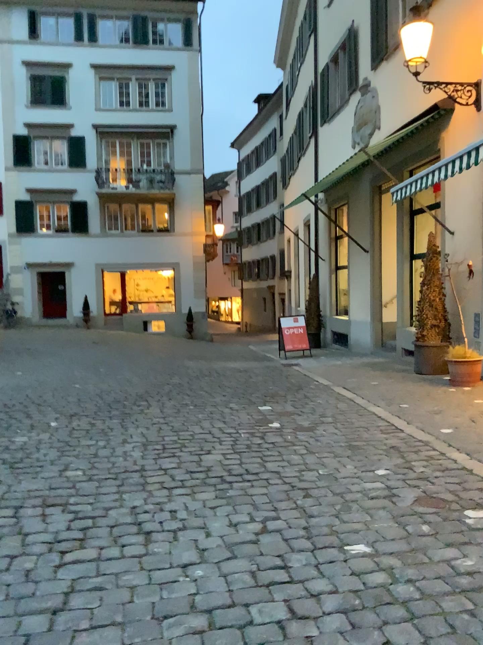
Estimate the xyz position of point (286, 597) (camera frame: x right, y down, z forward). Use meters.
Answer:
(0.20, 1.19, 2.26)

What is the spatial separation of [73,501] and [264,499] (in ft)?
3.89

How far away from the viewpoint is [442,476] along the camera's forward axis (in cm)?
370

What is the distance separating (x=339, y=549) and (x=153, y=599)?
964mm

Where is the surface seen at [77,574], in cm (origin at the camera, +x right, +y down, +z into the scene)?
(-74, 118, 244)

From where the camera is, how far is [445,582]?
2355 mm

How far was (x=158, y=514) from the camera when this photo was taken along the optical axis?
3111mm

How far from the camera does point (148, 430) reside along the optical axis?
4891 mm

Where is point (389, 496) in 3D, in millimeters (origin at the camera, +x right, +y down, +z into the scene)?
(940, 1136, 3352)

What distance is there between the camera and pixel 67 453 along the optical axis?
421 cm

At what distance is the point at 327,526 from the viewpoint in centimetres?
293

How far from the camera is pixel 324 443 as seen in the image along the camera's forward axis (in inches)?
178

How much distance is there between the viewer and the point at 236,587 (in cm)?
234

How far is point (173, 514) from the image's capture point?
3115mm
